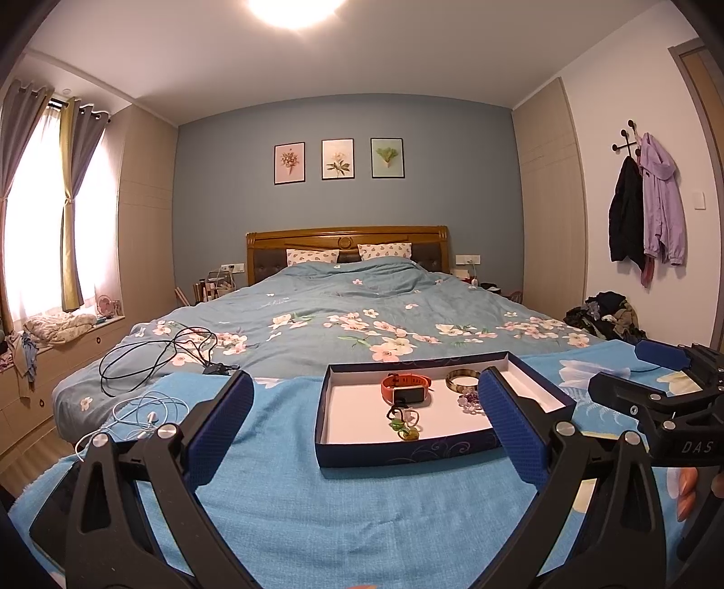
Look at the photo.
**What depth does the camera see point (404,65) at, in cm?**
Around 171.8 centimeters

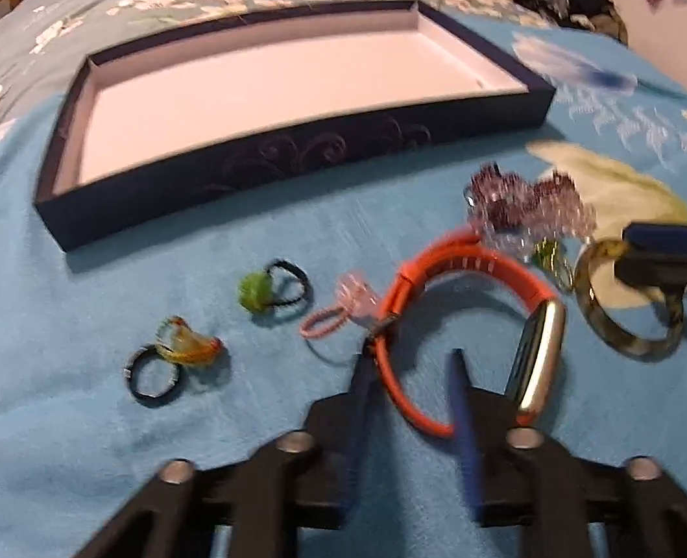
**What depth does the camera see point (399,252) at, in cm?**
Around 16.8 centimeters

